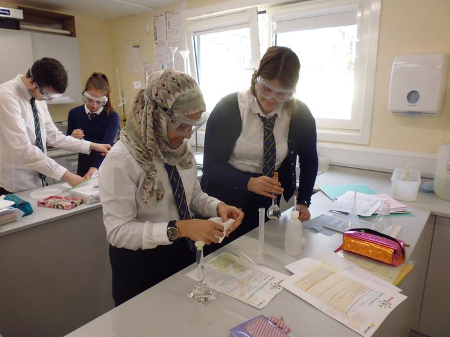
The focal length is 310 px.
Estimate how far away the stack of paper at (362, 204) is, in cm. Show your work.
Edges: (334, 200), (379, 208)
True span: about 25.7 cm
Span in pixels = sqrt((379 - 334)^2 + (208 - 200)^2) = 46 px
Distance from the camera = focal length * true span / span in pixels = 310 * 25.7 / 46 = 173.2 cm
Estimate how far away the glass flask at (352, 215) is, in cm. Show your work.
Edges: (357, 191), (343, 231)
True span: about 21.3 cm
Span in pixels = sqrt((357 - 343)^2 + (231 - 191)^2) = 42 px
Distance from the camera = focal length * true span / span in pixels = 310 * 21.3 / 42 = 157.2 cm
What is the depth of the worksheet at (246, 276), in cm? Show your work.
Edges: (204, 263), (278, 293)
True span: about 28.3 cm
Span in pixels = sqrt((278 - 204)^2 + (293 - 263)^2) = 80 px
Distance from the camera = focal length * true span / span in pixels = 310 * 28.3 / 80 = 109.7 cm
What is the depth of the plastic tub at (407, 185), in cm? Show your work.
Edges: (405, 168), (405, 201)
True span: about 19.6 cm
Span in pixels = 201 - 168 = 33 px
Distance from the camera = focal length * true span / span in pixels = 310 * 19.6 / 33 = 184.1 cm
